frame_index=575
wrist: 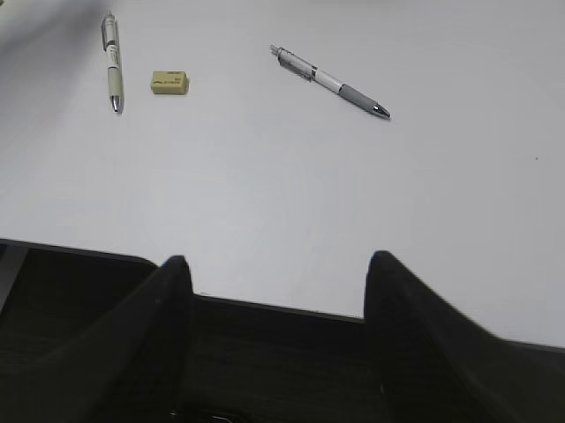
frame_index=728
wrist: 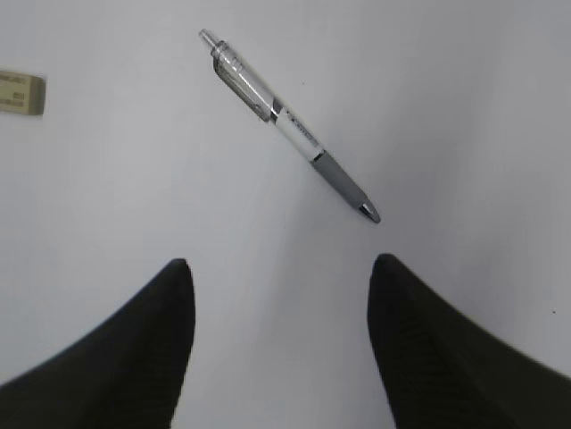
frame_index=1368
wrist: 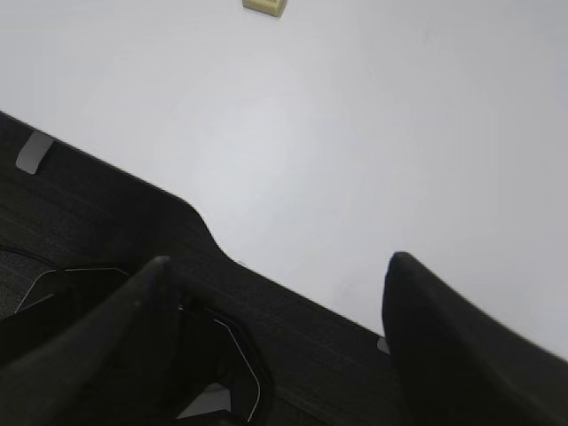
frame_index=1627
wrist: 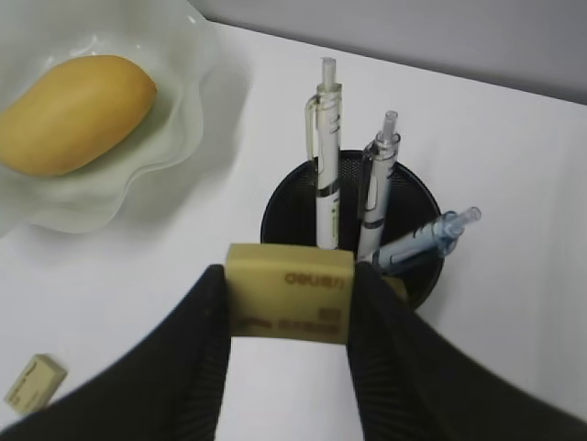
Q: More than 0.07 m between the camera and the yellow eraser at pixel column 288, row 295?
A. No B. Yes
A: B
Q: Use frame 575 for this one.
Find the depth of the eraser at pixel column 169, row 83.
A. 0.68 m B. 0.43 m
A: B
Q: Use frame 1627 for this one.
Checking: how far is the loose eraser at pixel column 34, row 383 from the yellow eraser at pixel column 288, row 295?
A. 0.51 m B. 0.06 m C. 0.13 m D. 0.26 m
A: D
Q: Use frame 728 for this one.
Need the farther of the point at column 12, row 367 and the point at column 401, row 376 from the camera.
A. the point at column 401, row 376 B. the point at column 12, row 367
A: B
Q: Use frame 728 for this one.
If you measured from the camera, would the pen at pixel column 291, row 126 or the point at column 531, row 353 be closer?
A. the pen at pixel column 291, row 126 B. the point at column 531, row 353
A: A
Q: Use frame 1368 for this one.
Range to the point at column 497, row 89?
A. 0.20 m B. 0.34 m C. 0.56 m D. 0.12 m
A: B
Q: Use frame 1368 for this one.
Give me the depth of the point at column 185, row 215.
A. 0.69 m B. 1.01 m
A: B
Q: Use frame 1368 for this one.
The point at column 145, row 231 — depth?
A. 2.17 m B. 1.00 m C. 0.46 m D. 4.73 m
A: B
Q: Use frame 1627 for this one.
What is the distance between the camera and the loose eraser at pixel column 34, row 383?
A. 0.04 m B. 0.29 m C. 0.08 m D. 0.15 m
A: B
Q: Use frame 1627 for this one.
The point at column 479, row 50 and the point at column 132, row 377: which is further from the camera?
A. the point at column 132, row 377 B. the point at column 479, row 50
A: B
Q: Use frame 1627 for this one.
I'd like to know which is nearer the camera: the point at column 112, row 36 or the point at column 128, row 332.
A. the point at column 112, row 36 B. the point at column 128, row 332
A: B
